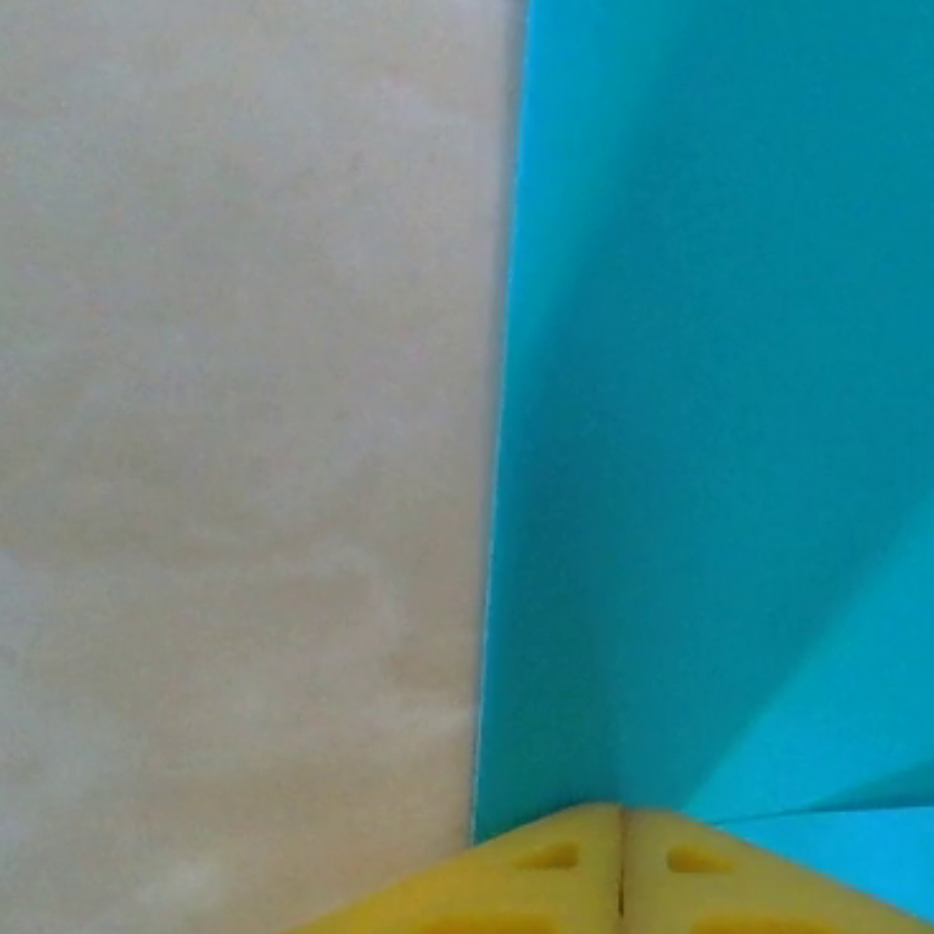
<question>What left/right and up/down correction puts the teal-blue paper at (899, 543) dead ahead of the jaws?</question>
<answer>3.0 centimeters to the right and 2.0 centimeters up</answer>
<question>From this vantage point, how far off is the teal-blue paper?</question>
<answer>around 10.7 centimeters</answer>
